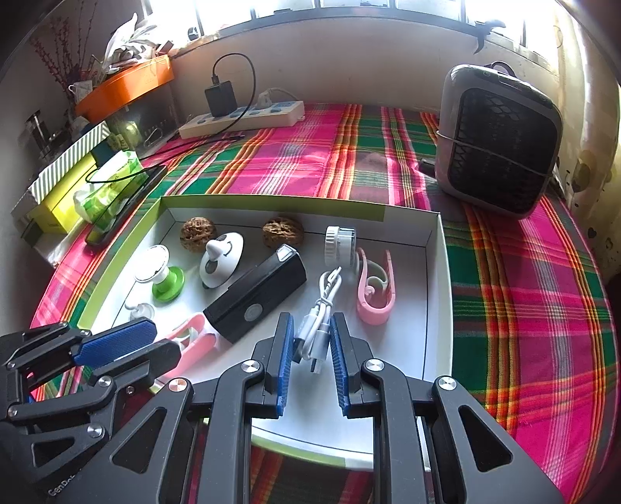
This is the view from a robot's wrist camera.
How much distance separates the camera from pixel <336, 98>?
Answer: I'd estimate 402mm.
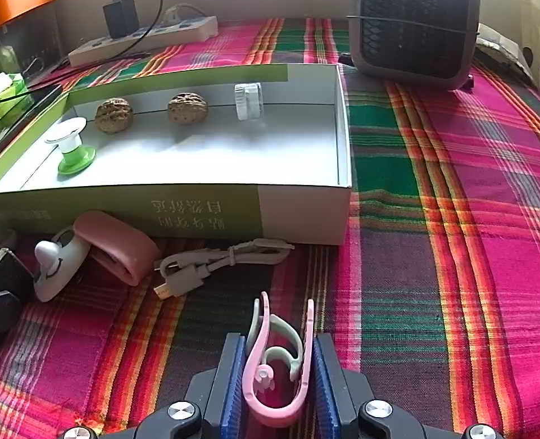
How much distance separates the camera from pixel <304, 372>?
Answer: I'd estimate 102mm.
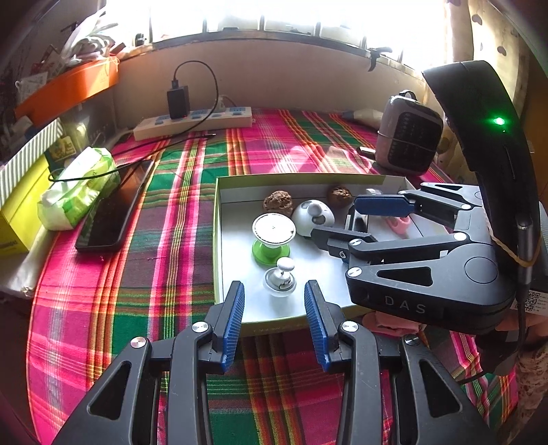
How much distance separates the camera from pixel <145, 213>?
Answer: I'd estimate 212mm.
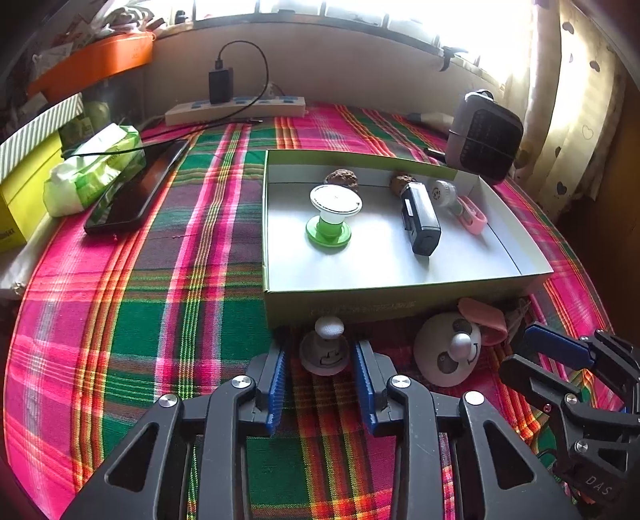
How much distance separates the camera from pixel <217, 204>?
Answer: I'd estimate 190mm.
